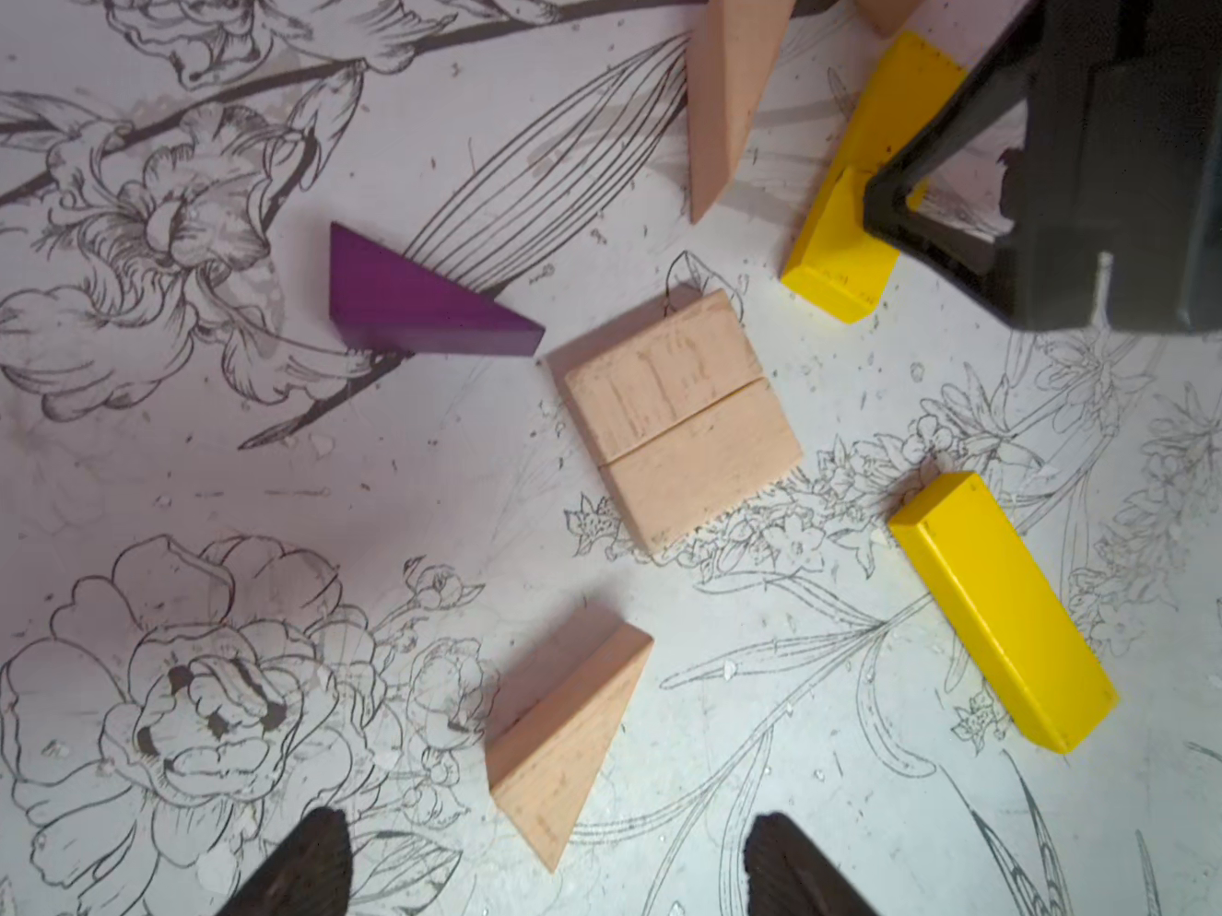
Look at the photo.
Width-wise, the yellow bar at (x=954, y=532) comes in at 3.3 cm.
In camera coordinates, the yellow bar at (x=954, y=532) has a depth of 20.6 cm.
Physically, the yellow bar at (x=954, y=532) is about 9.6 cm in length.
